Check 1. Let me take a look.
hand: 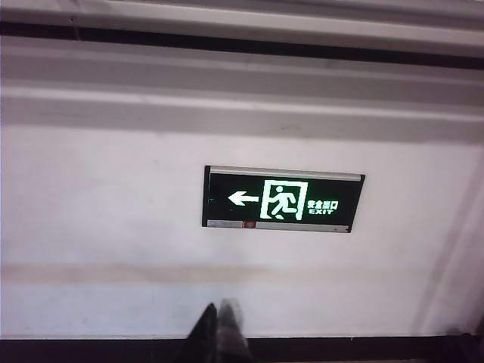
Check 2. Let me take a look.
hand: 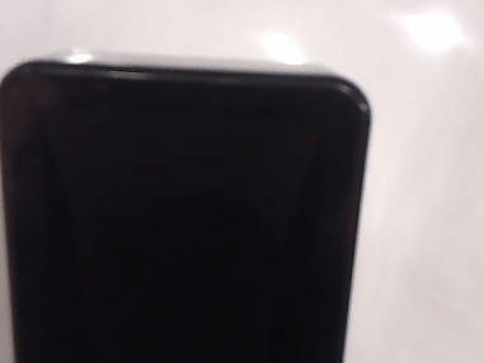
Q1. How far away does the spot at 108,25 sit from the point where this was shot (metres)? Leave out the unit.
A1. 0.145

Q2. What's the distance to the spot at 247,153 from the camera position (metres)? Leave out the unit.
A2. 0.084

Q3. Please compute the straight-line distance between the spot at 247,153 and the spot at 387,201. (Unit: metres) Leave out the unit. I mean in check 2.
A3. 0.099

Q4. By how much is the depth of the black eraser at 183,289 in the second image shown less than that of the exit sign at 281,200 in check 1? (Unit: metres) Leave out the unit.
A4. 0.726

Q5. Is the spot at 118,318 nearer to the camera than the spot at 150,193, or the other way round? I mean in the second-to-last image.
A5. spot at 150,193

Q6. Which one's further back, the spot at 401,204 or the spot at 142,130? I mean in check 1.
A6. spot at 401,204

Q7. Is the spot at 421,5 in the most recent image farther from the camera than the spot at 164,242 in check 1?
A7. Nope.

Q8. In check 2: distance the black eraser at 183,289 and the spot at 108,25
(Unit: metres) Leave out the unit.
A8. 0.083

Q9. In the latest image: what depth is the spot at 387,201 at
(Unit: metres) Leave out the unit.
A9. 0.172

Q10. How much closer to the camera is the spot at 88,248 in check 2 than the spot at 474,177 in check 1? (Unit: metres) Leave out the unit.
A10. 0.741

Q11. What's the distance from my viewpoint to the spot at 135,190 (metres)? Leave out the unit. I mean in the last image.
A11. 0.083

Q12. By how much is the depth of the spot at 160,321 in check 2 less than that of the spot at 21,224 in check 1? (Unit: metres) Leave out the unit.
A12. 0.714

